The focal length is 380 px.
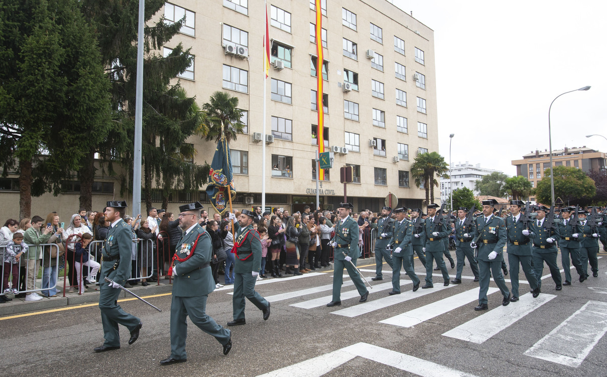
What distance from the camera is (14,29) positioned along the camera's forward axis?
500 inches

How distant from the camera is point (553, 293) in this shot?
8.57 meters

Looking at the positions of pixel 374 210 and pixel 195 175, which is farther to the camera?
pixel 374 210

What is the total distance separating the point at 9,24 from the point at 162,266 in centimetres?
1023

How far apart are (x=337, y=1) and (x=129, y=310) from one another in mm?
34738

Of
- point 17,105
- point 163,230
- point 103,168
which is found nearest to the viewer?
point 163,230

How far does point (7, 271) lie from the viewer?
7.67 meters

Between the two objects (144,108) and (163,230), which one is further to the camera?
(144,108)

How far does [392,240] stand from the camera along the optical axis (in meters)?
9.89

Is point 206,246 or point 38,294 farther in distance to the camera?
point 38,294

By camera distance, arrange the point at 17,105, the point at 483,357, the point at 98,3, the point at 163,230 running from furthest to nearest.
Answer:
the point at 98,3
the point at 17,105
the point at 163,230
the point at 483,357

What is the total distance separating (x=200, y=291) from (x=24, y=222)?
6.74 metres

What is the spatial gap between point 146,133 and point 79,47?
595 cm

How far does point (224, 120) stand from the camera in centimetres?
2406

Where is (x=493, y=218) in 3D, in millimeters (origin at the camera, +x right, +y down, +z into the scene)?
(3978, 630, 7855)

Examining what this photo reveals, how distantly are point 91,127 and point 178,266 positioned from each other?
39.9ft

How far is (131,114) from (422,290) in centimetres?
1600

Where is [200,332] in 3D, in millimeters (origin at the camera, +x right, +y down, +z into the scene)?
(-1586, 2217, 5777)

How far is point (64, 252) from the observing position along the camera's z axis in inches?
348

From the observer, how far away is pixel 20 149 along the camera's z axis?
12703 millimetres

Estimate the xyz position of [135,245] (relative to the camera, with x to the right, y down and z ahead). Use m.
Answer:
(-4.14, 1.40, 9.23)

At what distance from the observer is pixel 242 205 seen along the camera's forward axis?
28016 millimetres

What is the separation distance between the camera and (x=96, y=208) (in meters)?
21.6
